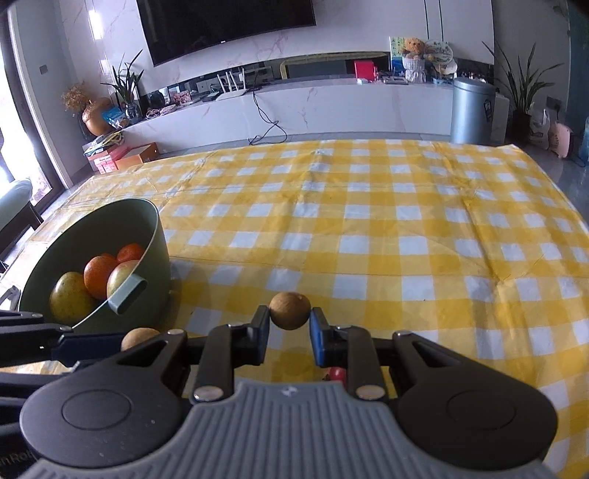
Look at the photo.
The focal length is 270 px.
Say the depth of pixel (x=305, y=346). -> Pixel (x=305, y=346) sits about 20.8 centimeters away.
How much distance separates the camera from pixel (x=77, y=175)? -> It's 212.5 centimeters away.
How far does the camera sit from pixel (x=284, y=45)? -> Pixel (x=284, y=45) sits about 144.1 centimeters away.
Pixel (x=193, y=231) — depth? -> Depth: 34.7 centimeters.
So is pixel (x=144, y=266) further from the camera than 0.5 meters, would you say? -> no
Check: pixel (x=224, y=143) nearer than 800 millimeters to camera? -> no
